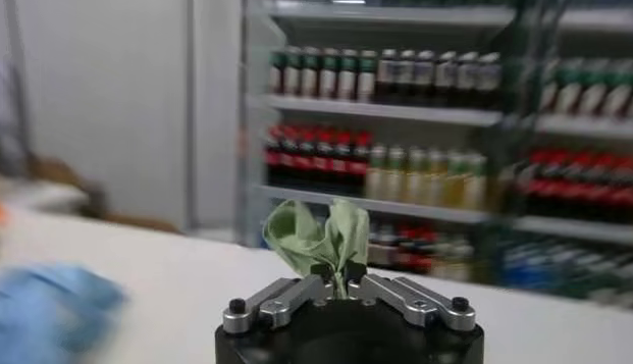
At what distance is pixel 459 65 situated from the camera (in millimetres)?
1205

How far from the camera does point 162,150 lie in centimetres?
216.3

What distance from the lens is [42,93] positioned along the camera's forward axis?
88.45 inches

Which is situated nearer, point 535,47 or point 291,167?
point 535,47

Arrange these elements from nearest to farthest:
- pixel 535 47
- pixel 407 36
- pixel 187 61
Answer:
1. pixel 535 47
2. pixel 407 36
3. pixel 187 61

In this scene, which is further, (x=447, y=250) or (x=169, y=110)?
(x=169, y=110)

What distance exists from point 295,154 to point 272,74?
0.327 metres

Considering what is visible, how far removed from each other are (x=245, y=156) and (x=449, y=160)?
0.785 meters

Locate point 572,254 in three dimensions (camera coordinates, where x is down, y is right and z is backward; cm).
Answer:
(27.5, 97.4, -124.6)

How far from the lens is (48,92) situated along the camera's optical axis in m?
2.233

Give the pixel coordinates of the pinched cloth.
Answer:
(319,235)

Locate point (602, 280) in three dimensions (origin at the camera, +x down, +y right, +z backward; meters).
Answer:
(0.358, 1.039, -1.185)

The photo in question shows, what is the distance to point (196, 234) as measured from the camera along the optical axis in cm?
221.7

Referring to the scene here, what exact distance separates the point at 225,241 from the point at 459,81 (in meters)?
1.610

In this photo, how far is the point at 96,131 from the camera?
2227mm

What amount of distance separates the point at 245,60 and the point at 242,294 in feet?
3.162

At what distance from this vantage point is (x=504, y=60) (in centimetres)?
117.5

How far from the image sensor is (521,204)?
112.1 cm
